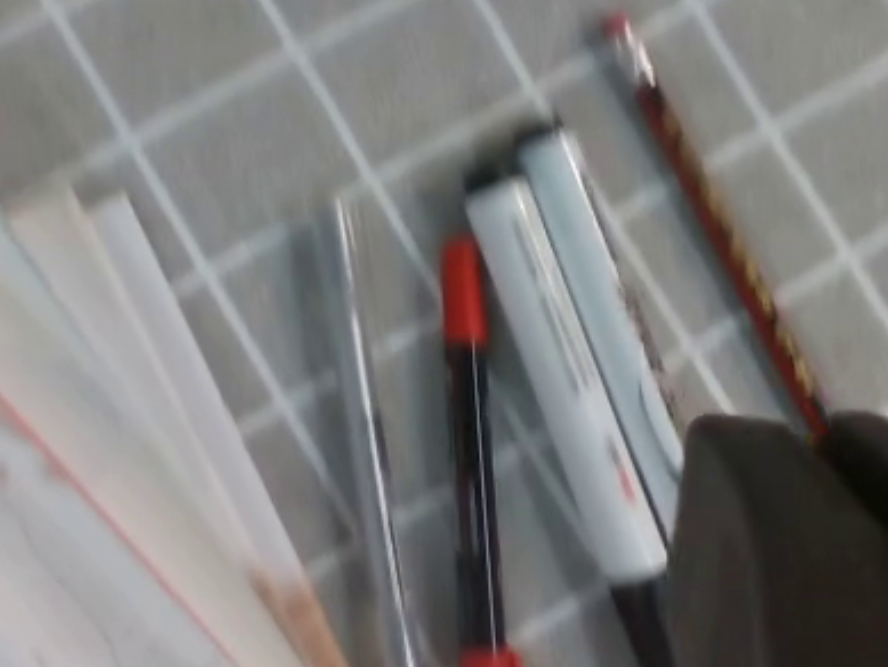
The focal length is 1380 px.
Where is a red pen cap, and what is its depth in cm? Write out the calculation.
Pixel: (462, 293)
Edge pixels: (460, 236), (465, 343)
Size in the image = √((465 - 460)² + (343 - 236)²) = 107 px
Physical size ≈ 2.7 cm
Depth = focal length · physical size / size in the image = 1380 · 2.7 / 107 = 34.8 cm
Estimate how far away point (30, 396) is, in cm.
31.1
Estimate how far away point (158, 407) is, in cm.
33.2
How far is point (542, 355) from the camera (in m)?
0.329
